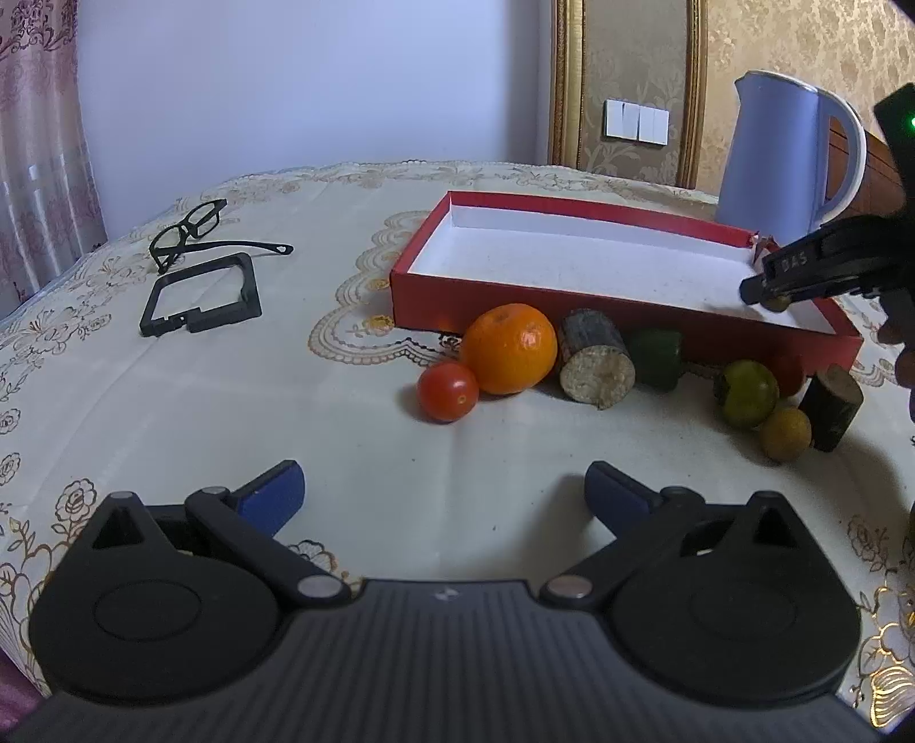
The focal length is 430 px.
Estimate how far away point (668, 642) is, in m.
0.04
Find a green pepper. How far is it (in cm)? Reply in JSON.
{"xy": [655, 355], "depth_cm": 18.9}
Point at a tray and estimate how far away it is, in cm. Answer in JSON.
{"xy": [435, 298], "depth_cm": 22.3}
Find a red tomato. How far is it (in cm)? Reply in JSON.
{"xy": [448, 392], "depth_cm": 17.3}
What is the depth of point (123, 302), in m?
0.29
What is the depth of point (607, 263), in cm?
31.9
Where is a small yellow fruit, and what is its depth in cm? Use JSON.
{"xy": [787, 433], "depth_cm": 14.3}
